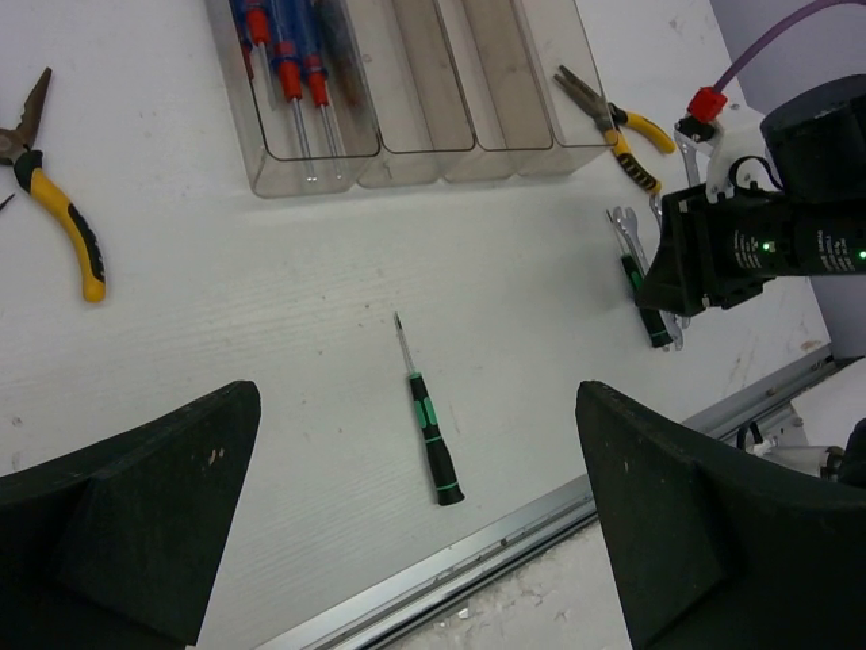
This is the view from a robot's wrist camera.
If a perception system reported the yellow-handled pliers at pixel (19, 155)'s side relative to the gripper in the camera view without error, which side would it report, left or right?
1) left
2) right
Answer: 1
To get farther from the yellow-handled pliers at pixel (19, 155), which way should the gripper slide sideways in the camera's view, left or right?
1) left
2) right
Answer: 2
